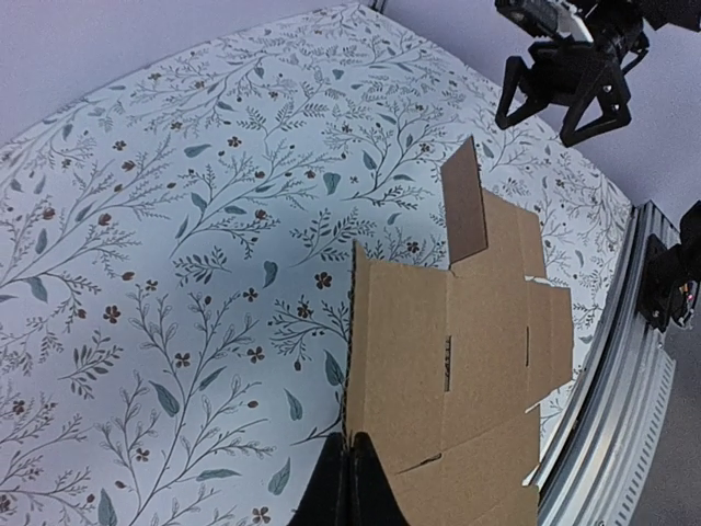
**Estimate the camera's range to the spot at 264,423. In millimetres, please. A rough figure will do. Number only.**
271

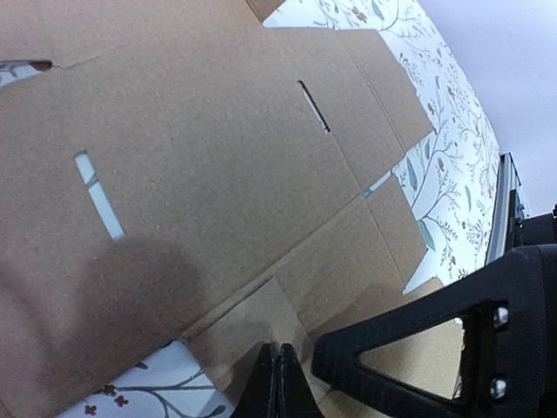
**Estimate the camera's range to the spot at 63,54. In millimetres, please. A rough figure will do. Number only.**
79

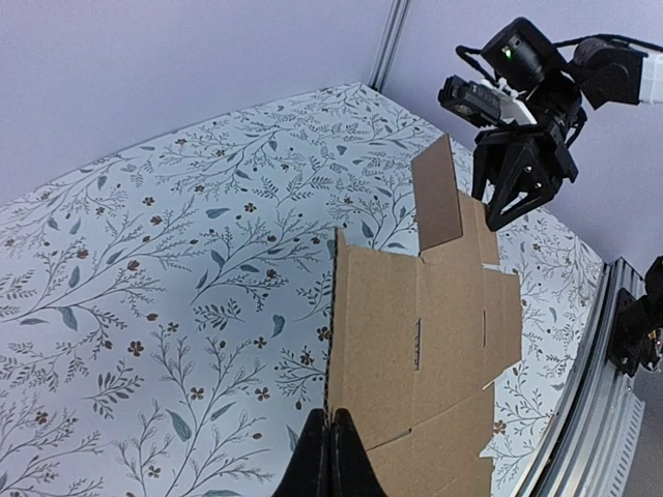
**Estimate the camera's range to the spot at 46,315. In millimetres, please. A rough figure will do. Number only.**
300

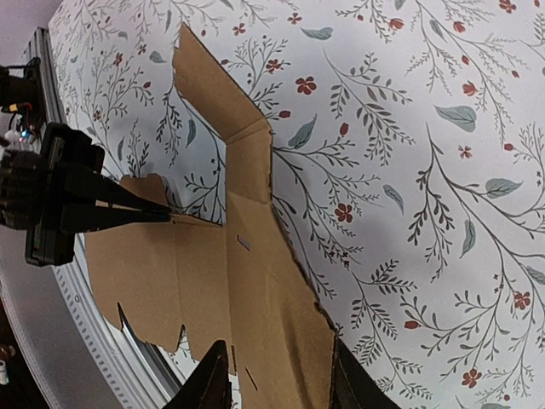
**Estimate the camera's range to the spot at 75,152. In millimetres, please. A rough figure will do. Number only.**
187

